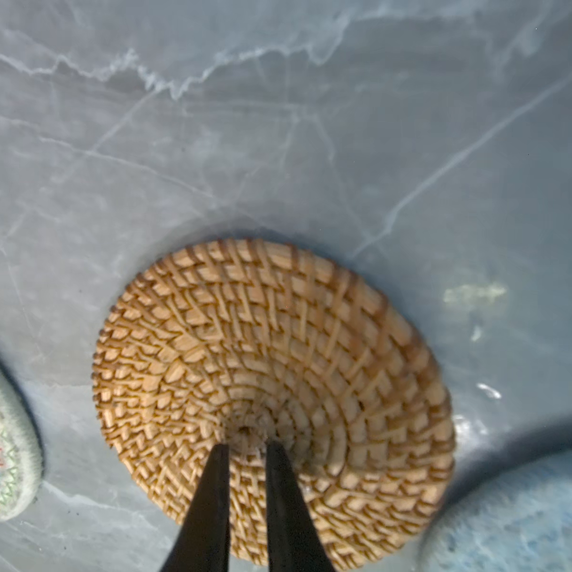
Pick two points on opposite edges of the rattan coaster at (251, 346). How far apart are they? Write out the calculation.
True size ≈ 10.3 cm
Edge pixels: (111, 310), (440, 497)
Size in the image = √((440 - 111)² + (497 - 310)²) = 378 px
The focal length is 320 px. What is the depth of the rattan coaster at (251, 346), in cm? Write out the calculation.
Distance from the camera = focal length · true size / size in the image = 320 · 10.3 / 378 = 8.7 cm
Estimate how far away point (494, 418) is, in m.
0.081
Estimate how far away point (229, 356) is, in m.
0.091
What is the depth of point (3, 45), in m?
0.087
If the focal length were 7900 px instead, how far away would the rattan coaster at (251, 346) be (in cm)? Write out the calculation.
Distance from the camera = focal length · true size / size in the image = 7900 · 10.3 / 378 = 215.3 cm
